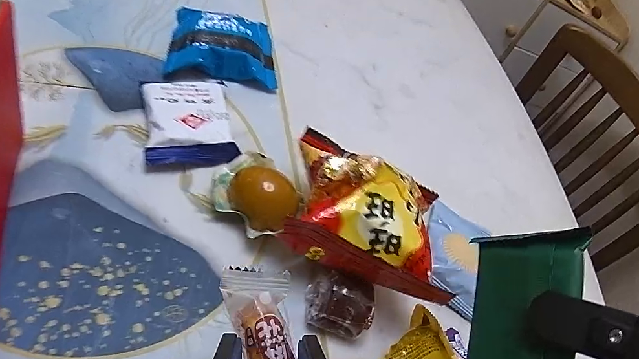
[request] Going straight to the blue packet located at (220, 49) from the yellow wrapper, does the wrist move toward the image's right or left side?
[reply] Left
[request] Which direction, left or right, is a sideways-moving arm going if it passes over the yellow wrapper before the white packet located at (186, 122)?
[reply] Left
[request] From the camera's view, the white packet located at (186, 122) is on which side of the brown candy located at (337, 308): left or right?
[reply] Left
